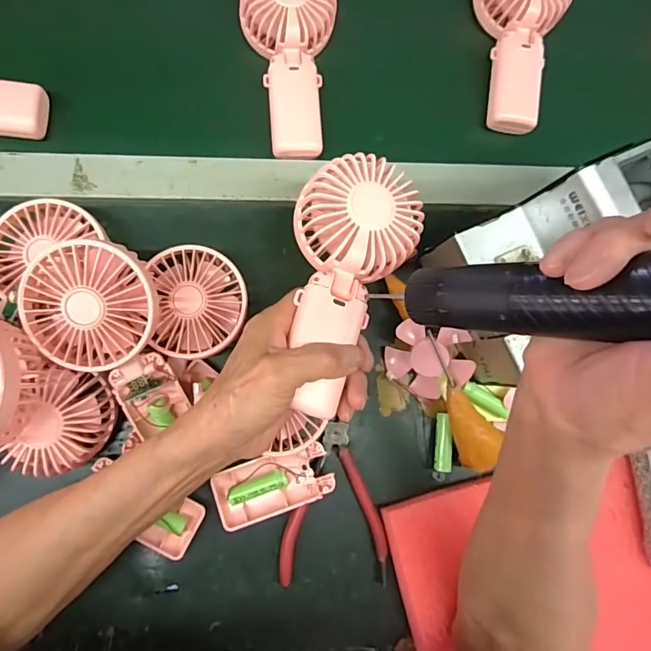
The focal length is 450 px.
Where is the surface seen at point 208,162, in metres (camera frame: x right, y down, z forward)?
(-0.106, -0.146, 0.390)

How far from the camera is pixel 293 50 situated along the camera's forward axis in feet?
1.322

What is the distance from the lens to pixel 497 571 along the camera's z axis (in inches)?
11.64

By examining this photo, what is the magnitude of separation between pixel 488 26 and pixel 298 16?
0.196 m

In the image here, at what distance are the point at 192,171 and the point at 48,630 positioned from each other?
387mm

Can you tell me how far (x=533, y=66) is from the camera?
0.441 meters

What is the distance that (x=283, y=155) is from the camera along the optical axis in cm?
40.3

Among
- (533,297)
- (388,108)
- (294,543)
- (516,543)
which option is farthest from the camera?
(388,108)

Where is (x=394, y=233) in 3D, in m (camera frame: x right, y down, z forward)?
(0.045, -0.063, 0.309)

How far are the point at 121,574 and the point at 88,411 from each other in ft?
0.448

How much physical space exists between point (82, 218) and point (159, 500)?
0.721 ft

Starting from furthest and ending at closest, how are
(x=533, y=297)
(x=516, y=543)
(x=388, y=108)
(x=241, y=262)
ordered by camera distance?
1. (x=388, y=108)
2. (x=241, y=262)
3. (x=516, y=543)
4. (x=533, y=297)

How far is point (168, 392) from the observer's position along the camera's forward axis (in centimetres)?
33.5

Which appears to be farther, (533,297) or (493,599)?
(493,599)

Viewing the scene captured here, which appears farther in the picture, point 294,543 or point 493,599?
point 294,543

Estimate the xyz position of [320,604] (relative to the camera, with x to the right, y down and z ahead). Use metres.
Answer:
(-0.006, 0.228, 0.375)

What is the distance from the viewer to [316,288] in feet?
0.983

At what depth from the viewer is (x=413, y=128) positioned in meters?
0.641

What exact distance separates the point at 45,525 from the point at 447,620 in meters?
0.300

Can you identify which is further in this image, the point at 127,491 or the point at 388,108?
the point at 388,108

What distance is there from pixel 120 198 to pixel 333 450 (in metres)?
0.283

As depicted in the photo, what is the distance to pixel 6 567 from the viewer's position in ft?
0.884

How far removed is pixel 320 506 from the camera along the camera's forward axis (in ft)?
1.243
